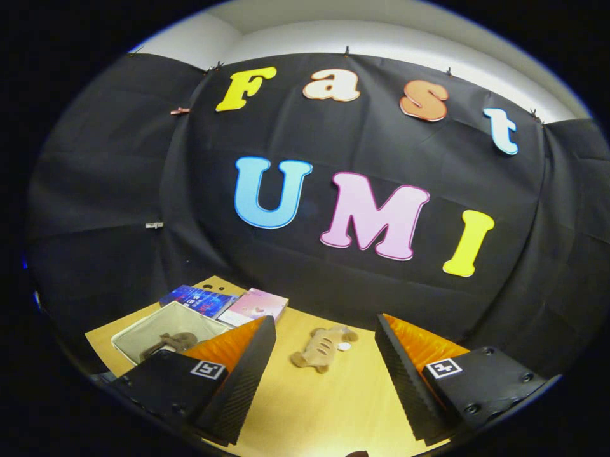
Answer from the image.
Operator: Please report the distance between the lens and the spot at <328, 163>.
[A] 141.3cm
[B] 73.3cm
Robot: B
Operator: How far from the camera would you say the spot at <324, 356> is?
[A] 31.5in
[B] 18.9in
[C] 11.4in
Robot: B
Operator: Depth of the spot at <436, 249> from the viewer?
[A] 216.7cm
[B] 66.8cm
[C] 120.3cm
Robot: B
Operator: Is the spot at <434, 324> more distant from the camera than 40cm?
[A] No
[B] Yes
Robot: B
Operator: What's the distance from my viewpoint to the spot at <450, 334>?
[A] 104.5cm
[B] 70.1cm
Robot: B
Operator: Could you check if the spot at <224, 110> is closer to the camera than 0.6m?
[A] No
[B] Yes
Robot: A
